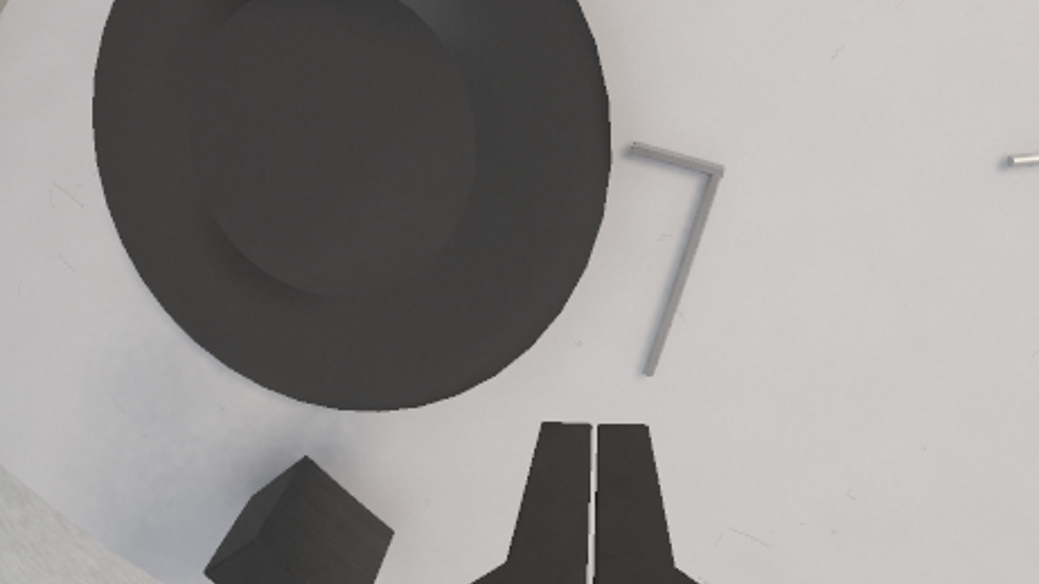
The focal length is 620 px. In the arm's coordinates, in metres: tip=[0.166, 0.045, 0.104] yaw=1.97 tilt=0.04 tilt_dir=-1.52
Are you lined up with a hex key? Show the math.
Hex key: at (693, 237)
Where the gripper would land: (612, 225)
Error right in the picture ~ 0.025 m
Error up in the picture ~ -0.002 m
Picture right, in the arm's axes = (cos(yaw), sin(yaw)) = (cos(1.97), sin(1.97)) = (-0.389, 0.921)
Picture up, in the arm's axes = (-sin(yaw), cos(yaw)) = (-0.921, -0.389)
Move = error right * picture right + error up * picture up = 0.025 * (-0.389, 0.921) + (-0.002) * (-0.921, -0.389) = (-0.008, 0.024) m
New position = tip + move = (0.166, 0.045) + (-0.008, 0.024) = (0.158, 0.069) m
Distance to move = sqrt((-0.008)**2 + 0.024**2) = 0.025 m
Lined up (within 0.02 m)? 0.025 >= 0.02, so no
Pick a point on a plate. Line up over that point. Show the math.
Plate: at (352, 127)
Where the gripper would land: (612, 225)
Error right in the picture ~ -0.083 m
Error up in the picture ~ 0.032 m
Picture right, in the arm's axes = (cos(yaw), sin(yaw)) = (cos(1.97), sin(1.97)) = (-0.389, 0.921)
Picture up, in the arm's axes = (-sin(yaw), cos(yaw)) = (-0.921, -0.389)
Move = error right * picture right + error up * picture up = -0.083 * (-0.389, 0.921) + 0.032 * (-0.921, -0.389) = (0.003, -0.089) m
New position = tip + move = (0.166, 0.045) + (0.003, -0.089) = (0.169, -0.044) m
Distance to move = sqrt(0.003**2 + (-0.089)**2) = 0.089 m
Already lined up (within 0.02 m)? 0.089 >= 0.02, so no
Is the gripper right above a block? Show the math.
Block: at (303, 553)
Where the gripper would land: (612, 225)
Error right in the picture ~ -0.118 m
Error up in the picture ~ -0.126 m
Picture right, in the arm's axes = (cos(yaw), sin(yaw)) = (cos(1.97), sin(1.97)) = (-0.389, 0.921)
Picture up, in the arm's axes = (-sin(yaw), cos(yaw)) = (-0.921, -0.389)
Move = error right * picture right + error up * picture up = -0.118 * (-0.389, 0.921) + (-0.126) * (-0.921, -0.389) = (0.162, -0.060) m
New position = tip + move = (0.166, 0.045) + (0.162, -0.060) = (0.328, -0.015) m
Distance to move = sqrt(0.162**2 + (-0.060)**2) = 0.173 m
Lined up (within 0.02 m)? 0.173 >= 0.02, so no
